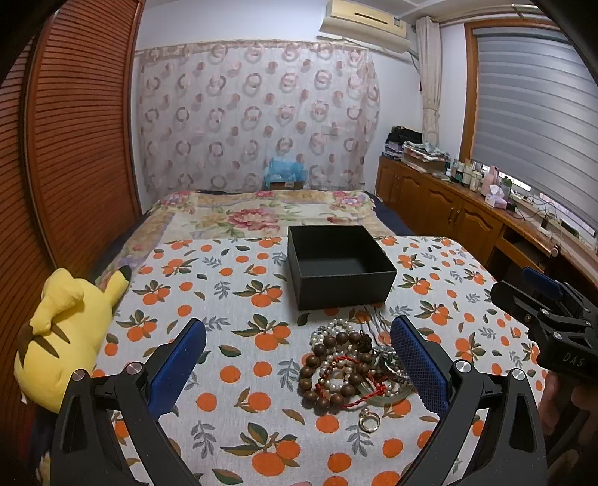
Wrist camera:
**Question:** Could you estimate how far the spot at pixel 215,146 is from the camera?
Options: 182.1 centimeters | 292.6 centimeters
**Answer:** 182.1 centimeters

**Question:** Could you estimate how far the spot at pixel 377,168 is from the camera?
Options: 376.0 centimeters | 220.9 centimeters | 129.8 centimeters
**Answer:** 220.9 centimeters

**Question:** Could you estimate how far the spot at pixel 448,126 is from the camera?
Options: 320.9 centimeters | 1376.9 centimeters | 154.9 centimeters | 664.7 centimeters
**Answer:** 154.9 centimeters

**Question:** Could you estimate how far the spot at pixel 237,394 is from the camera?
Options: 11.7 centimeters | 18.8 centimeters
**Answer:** 18.8 centimeters

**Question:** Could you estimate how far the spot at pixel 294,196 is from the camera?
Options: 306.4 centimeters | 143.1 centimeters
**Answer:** 143.1 centimeters

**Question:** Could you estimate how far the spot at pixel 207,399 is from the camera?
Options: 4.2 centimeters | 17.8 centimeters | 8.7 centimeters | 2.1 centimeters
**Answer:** 17.8 centimeters

